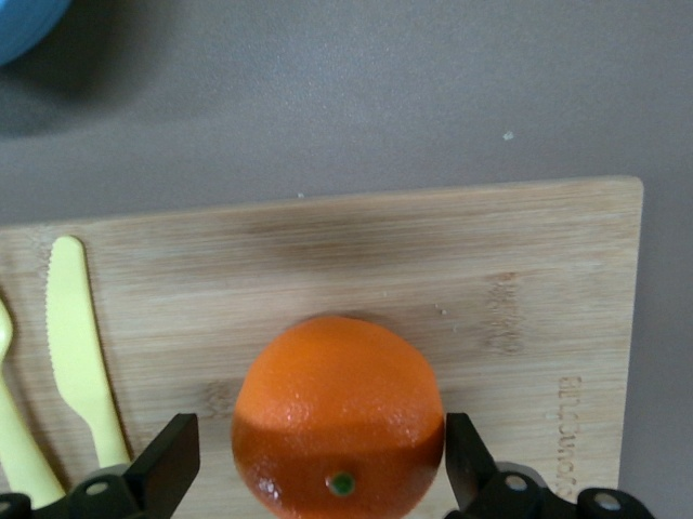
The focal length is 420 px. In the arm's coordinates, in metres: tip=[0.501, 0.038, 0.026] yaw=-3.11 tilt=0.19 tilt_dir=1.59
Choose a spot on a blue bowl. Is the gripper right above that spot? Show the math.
Blue bowl: pixel (23, 24)
Going straight down, the gripper lands at: (323, 422)
Offset right in the image ~ -0.082 m
Offset up in the image ~ 0.141 m
Image right, in the arm's axes = (cos(yaw), sin(yaw)) = (cos(-3.11), sin(-3.11)) = (-1.000, -0.032)
Image up, in the arm's axes = (-sin(yaw), cos(yaw)) = (0.032, -1.000)
Move = offset right * image right + offset up * image up = -0.082 * (-1.000, -0.032) + 0.141 * (0.032, -1.000) = (0.087, -0.138) m
Goal = tip + move = (0.501, 0.038) + (0.087, -0.138) = (0.588, -0.100) m
Distance to move = sqrt(0.087**2 + (-0.138)**2) = 0.163 m
Lined up (within 0.02 m)? 0.163 >= 0.02, so no
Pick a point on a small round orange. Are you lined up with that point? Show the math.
Small round orange: pixel (338, 416)
Going straight down, the gripper lands at: (323, 422)
Offset right in the image ~ 0.008 m
Offset up in the image ~ 0.026 m
Image right, in the arm's axes = (cos(yaw), sin(yaw)) = (cos(-3.11), sin(-3.11)) = (-1.000, -0.032)
Image up, in the arm's axes = (-sin(yaw), cos(yaw)) = (0.032, -1.000)
Move = offset right * image right + offset up * image up = 0.008 * (-1.000, -0.032) + 0.026 * (0.032, -1.000) = (-0.007, -0.026) m
Goal = tip + move = (0.501, 0.038) + (-0.007, -0.026) = (0.494, 0.012) m
Distance to move = sqrt((-0.007)**2 + (-0.026)**2) = 0.027 m
Lined up (within 0.02 m)? 0.027 >= 0.02, so no
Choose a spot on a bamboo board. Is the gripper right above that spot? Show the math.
Bamboo board: pixel (521, 281)
Going straight down, the gripper lands at: (323, 422)
Offset right in the image ~ 0.082 m
Offset up in the image ~ 0.049 m
Image right, in the arm's axes = (cos(yaw), sin(yaw)) = (cos(-3.11), sin(-3.11)) = (-1.000, -0.032)
Image up, in the arm's axes = (-sin(yaw), cos(yaw)) = (0.032, -1.000)
Move = offset right * image right + offset up * image up = 0.082 * (-1.000, -0.032) + 0.049 * (0.032, -1.000) = (-0.080, -0.052) m
Goal = tip + move = (0.501, 0.038) + (-0.080, -0.052) = (0.421, -0.014) m
Distance to move = sqrt((-0.080)**2 + (-0.052)**2) = 0.095 m
Lined up (within 0.02 m)? 0.095 >= 0.02, so no
